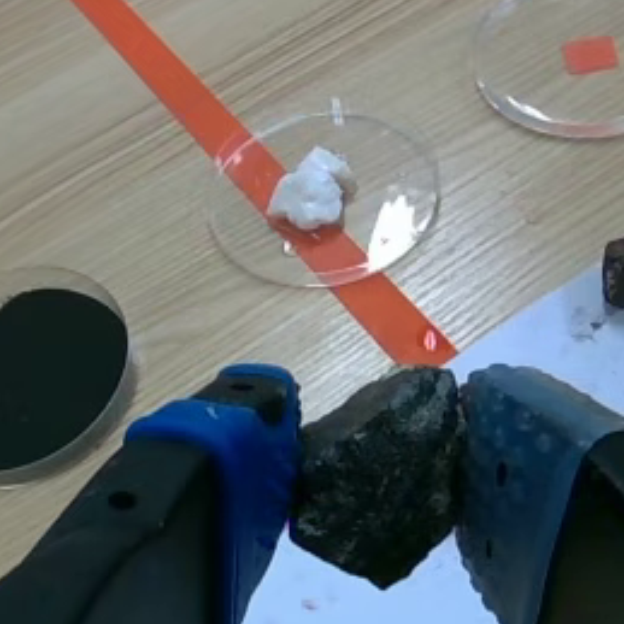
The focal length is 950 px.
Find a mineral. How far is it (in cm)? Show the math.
Pixel: (377, 511)
Edges: (303, 464), (460, 484)
Size in the image = √((460 - 303)² + (484 - 464)²) = 158 px
Real size ≈ 2.2 cm
Depth = focal length × real size / size in the image = 950 × 2.2 / 158 = 13.2 cm
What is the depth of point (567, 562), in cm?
10.7
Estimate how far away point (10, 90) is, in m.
0.430
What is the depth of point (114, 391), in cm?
33.3
